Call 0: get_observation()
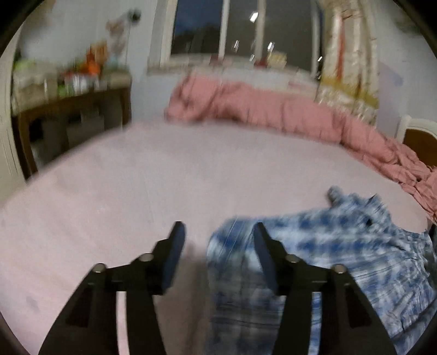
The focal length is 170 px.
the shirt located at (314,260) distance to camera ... 177 millimetres.
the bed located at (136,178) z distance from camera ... 312 millimetres.
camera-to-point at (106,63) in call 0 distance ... 846 millimetres.
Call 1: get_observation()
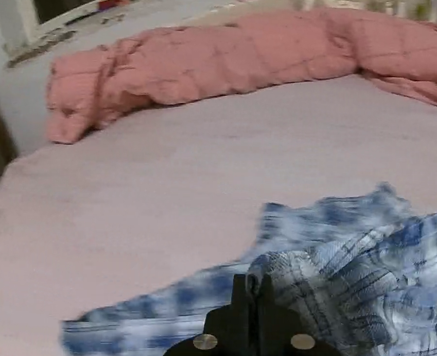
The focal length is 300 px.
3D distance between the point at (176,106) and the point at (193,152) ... 297 millimetres.
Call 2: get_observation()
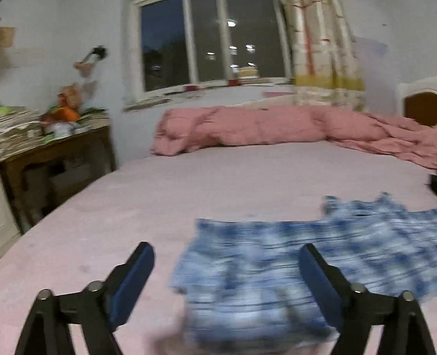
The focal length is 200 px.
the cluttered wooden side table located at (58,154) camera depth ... 907 millimetres.
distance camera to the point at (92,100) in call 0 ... 745 millimetres.
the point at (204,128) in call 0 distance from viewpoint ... 673 millimetres.
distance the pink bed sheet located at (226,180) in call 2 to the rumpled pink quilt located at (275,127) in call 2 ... 570 millimetres.
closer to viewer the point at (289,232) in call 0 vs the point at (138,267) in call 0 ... The point at (138,267) in call 0.
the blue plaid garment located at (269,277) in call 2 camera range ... 188 millimetres.
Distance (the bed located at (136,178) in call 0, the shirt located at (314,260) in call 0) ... 338 millimetres.
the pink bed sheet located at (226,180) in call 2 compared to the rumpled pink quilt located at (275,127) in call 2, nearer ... The pink bed sheet.
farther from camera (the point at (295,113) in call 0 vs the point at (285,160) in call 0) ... The point at (295,113) in call 0.
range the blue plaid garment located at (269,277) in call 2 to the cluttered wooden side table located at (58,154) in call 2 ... 1251 millimetres.
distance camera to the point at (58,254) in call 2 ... 278 millimetres.
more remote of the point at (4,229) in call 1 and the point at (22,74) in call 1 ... The point at (22,74) in call 1.
